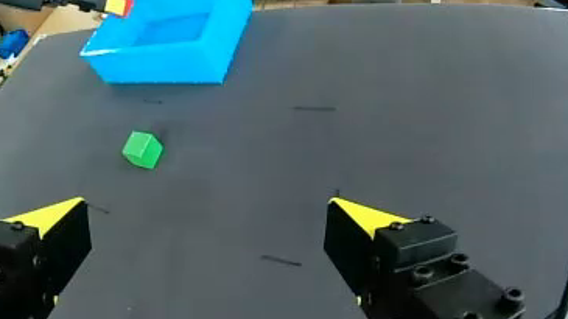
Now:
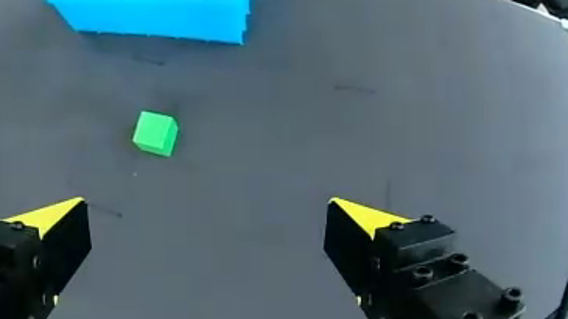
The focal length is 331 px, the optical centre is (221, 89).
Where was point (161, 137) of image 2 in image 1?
[142, 151]
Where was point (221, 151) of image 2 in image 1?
[191, 165]
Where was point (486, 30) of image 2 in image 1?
[469, 36]
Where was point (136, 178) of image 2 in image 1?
[125, 186]
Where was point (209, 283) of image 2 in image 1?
[159, 273]
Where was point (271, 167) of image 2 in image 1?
[228, 177]
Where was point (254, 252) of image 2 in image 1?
[201, 249]
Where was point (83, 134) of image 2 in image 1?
[96, 155]
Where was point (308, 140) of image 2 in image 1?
[264, 154]
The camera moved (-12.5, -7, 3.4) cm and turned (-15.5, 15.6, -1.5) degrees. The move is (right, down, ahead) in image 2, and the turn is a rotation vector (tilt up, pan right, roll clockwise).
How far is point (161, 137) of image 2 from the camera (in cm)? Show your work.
In image 1: (142, 151)
Lens distortion: small
With the camera's turn undone = (142, 151) rotated by (15.5, -15.6, 1.5) degrees = (38, 58)
Shift in x = 38 - 161 = -123 px
Pixels from centre = 38 - 221 = -183 px
Depth = (focal length * move right - pixels from centre * move ahead) / shift = (331 * (-12.5) - (-183) * 3.4) / (-123) = (-4137.5 - (-622.2)) / (-123) = -3515.3 / (-123) = 28.6 cm
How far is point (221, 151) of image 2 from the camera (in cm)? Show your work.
In image 1: (191, 165)
Lens distortion: small
With the camera's turn undone = (191, 165) rotated by (15.5, -15.6, 1.5) degrees = (96, 73)
Shift in x = 96 - 221 = -125 px
Pixels from centre = 96 - 221 = -125 px
Depth = (focal length * move right - pixels from centre * move ahead) / shift = (331 * (-12.5) - (-125) * 3.4) / (-125) = (-4137.5 - (-425)) / (-125) = -3712.5 / (-125) = 29.7 cm
